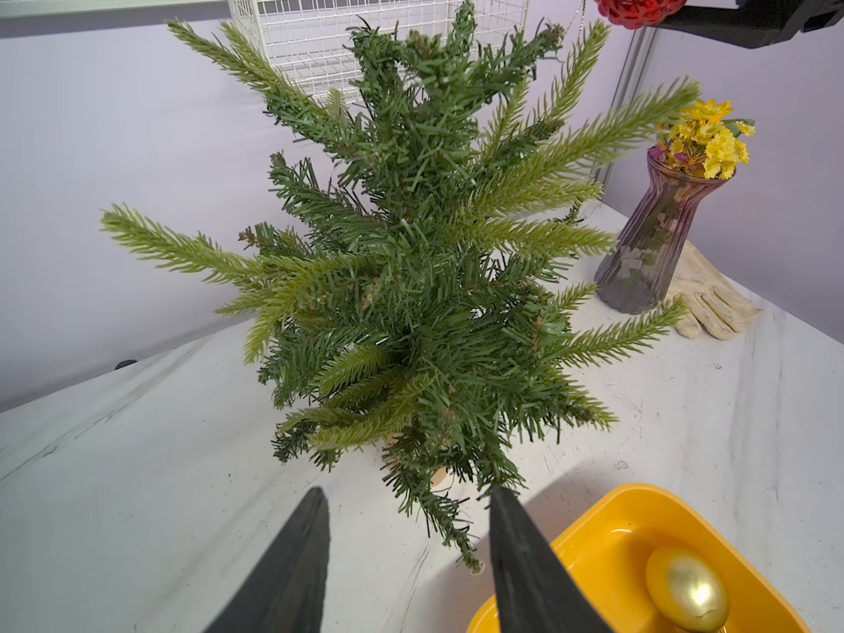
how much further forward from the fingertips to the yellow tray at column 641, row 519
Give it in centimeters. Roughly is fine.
17
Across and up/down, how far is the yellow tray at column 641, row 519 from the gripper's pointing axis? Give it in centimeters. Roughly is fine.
22 to the right, then 25 down
